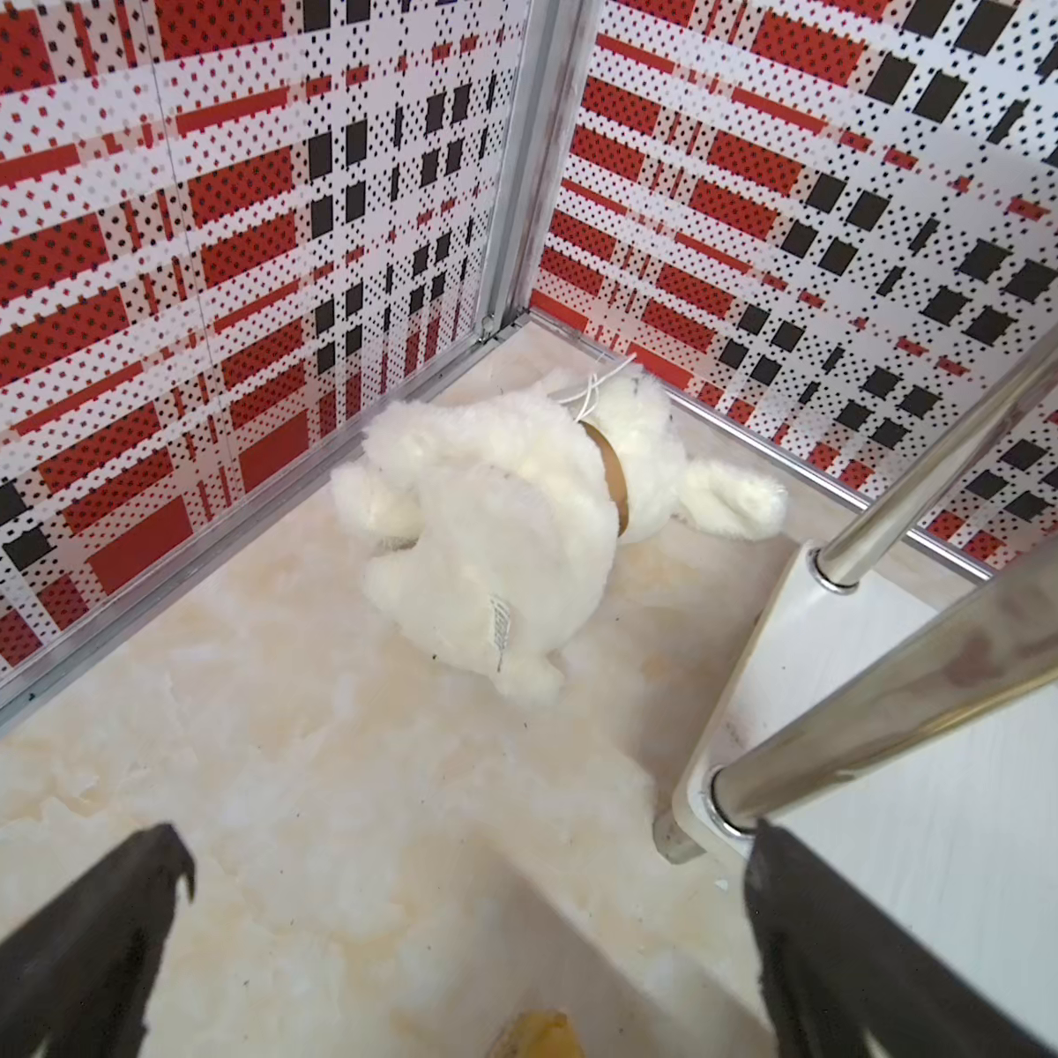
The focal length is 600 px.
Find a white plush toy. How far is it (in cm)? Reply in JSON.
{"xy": [502, 494], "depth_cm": 28.2}
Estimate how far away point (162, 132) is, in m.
0.267
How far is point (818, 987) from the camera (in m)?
0.076
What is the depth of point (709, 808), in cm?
26.2
